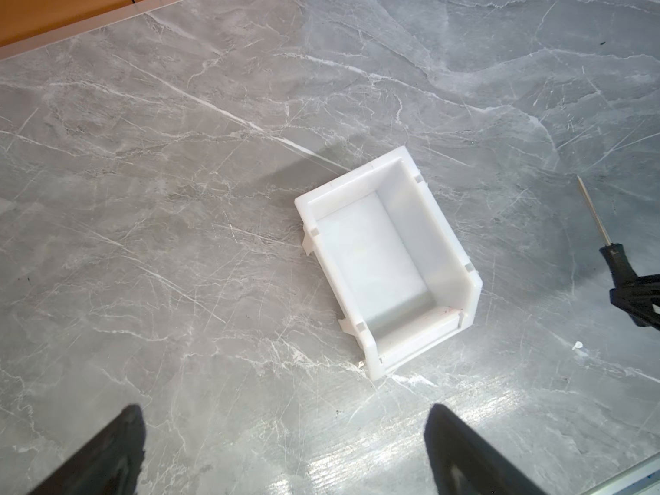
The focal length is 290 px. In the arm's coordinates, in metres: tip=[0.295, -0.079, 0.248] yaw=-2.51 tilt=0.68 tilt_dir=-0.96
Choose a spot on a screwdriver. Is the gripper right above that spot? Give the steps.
Screwdriver: at (617, 260)
Going straight down, the gripper lands at: (290, 353)
Error right in the image ≈ 0.317 m
Error up in the image ≈ 0.083 m
Image right, in the arm's axes = (cos(yaw), sin(yaw)) = (cos(-2.51), sin(-2.51)) = (-0.807, -0.590)
Image up, in the arm's axes = (-sin(yaw), cos(yaw)) = (0.590, -0.807)
Move = error right × image right + error up × image up = 0.317 × (-0.807, -0.590) + 0.083 × (0.590, -0.807) = (-0.207, -0.254) m
Target = tip + move = (0.295, -0.079) + (-0.207, -0.254) = (0.088, -0.333) m
Length of the move = √((-0.207)² + (-0.254)²) = 0.328 m
Lined up (within 0.02 m)? 0.328 ≥ 0.02, so no
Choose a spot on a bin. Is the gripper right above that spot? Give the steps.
Bin: at (385, 267)
Going straight down, the gripper lands at: (290, 353)
Error right in the image ≈ 0.111 m
Error up in the image ≈ 0.090 m
Image right, in the arm's axes = (cos(yaw), sin(yaw)) = (cos(-2.51), sin(-2.51)) = (-0.807, -0.590)
Image up, in the arm's axes = (-sin(yaw), cos(yaw)) = (0.590, -0.807)
Move = error right × image right + error up × image up = 0.111 × (-0.807, -0.590) + 0.090 × (0.590, -0.807) = (-0.036, -0.138) m
Target = tip + move = (0.295, -0.079) + (-0.036, -0.138) = (0.259, -0.217) m
Length of the move = √((-0.036)² + (-0.138)²) = 0.143 m
Lined up (within 0.02 m)? 0.143 ≥ 0.02, so no
